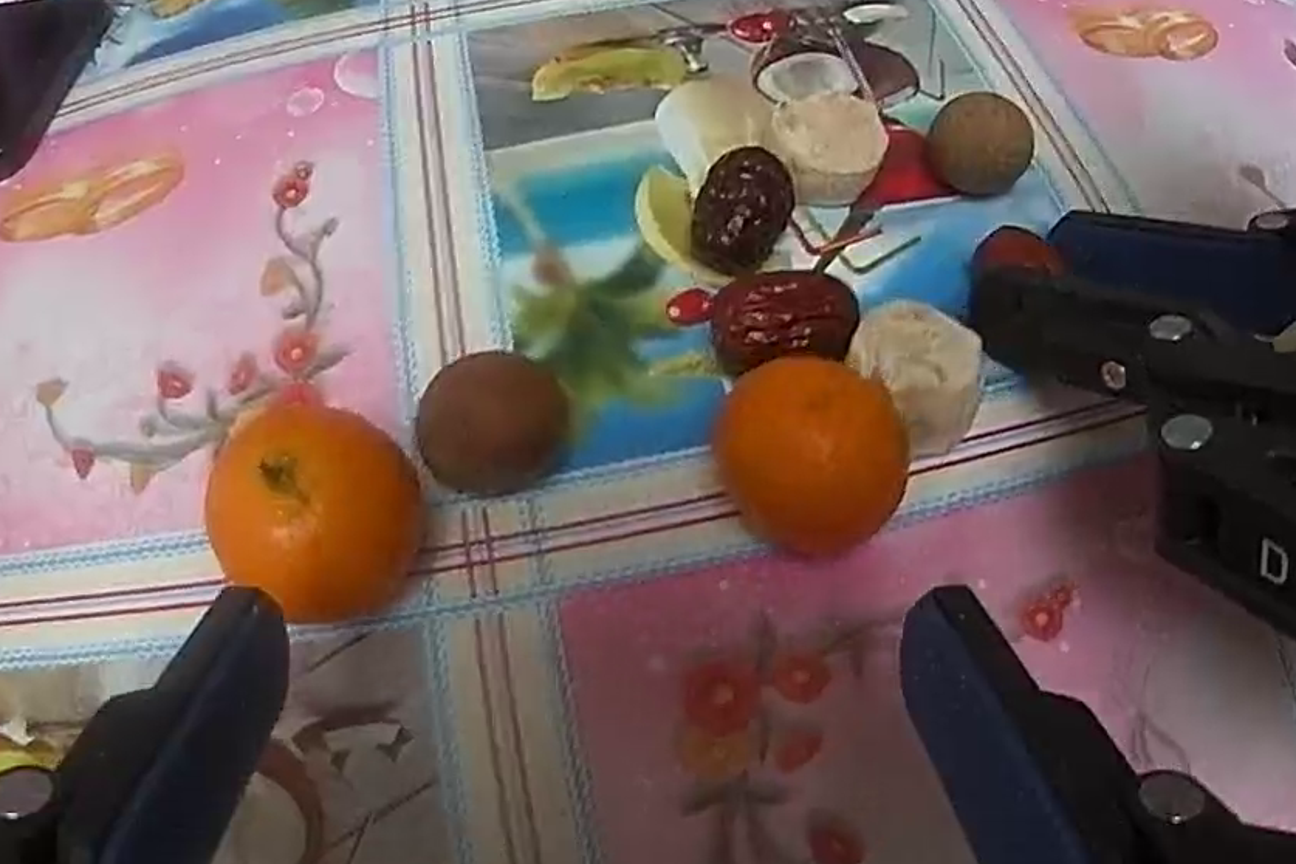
In the camera's view, should the gripper head right or left to get from the brown kiwi to the brown round fruit at (x=979, y=143)? -> right
Someone told to hand over the left one of the brown round fruit at (x=979, y=143) and the brown kiwi, as seen in this photo, gives the brown round fruit at (x=979, y=143). Was that wrong? -> yes
